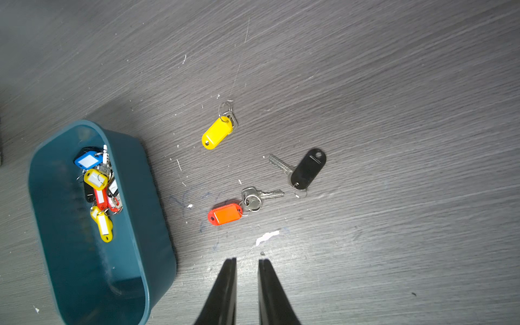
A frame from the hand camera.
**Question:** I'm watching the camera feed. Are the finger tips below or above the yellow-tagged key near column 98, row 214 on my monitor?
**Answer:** below

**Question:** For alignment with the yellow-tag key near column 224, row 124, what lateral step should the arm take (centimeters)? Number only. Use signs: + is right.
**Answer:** -3.8

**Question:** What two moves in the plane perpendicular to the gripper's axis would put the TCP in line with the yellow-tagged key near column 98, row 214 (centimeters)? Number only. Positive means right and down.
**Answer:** (-25.0, 11.1)

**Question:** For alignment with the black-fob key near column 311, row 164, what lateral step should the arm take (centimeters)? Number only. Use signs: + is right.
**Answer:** 6.5

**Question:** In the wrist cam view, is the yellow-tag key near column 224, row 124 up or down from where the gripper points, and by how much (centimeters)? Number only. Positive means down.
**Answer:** -2.5

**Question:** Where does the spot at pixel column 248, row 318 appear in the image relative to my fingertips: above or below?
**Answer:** below

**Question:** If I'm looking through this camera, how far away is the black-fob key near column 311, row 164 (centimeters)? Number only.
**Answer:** 20.8

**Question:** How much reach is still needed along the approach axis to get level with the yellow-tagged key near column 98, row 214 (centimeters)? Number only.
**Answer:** 16.1

